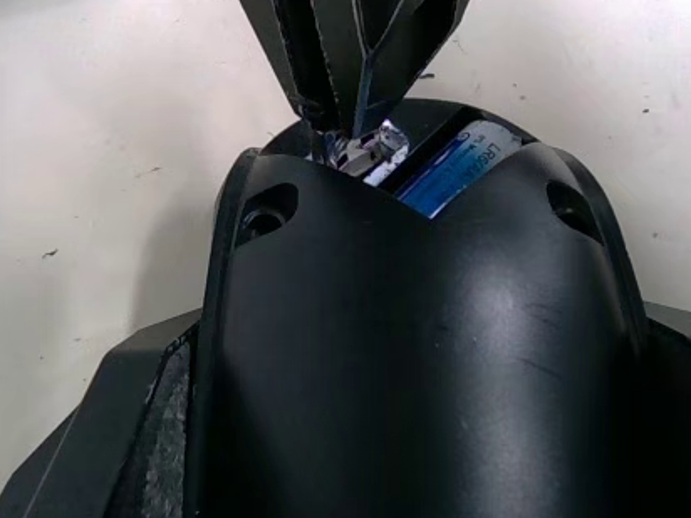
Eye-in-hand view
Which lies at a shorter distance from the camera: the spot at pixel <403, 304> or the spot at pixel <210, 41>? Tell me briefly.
That's the spot at pixel <403, 304>.
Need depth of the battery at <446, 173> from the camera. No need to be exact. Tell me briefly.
The depth is 10cm.
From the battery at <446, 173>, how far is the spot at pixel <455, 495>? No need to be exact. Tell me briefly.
Approximately 5cm.
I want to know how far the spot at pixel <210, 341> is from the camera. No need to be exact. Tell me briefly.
Maybe 8cm.
